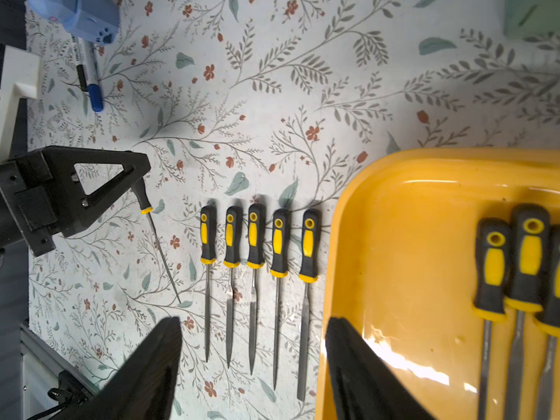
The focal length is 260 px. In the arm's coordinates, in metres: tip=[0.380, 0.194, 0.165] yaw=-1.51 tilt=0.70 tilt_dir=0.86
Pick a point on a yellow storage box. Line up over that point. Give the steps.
Yellow storage box: at (411, 236)
Going straight down, the gripper lands at: (327, 265)
Error right in the picture ≈ 0.048 m
Error up in the picture ≈ 0.013 m
Picture right, in the arm's axes = (cos(yaw), sin(yaw)) = (cos(-1.51), sin(-1.51)) = (0.061, -0.998)
Picture up, in the arm's axes = (-sin(yaw), cos(yaw)) = (0.998, 0.061)
Move = error right × picture right + error up × picture up = 0.048 × (0.061, -0.998) + 0.013 × (0.998, 0.061) = (0.016, -0.047) m
New position = tip + move = (0.380, 0.194) + (0.016, -0.047) = (0.396, 0.147) m
Distance to move = √(0.016² + (-0.047)²) = 0.050 m
Lined up to begin with (within 0.02 m)? 0.050 ≥ 0.02, so no
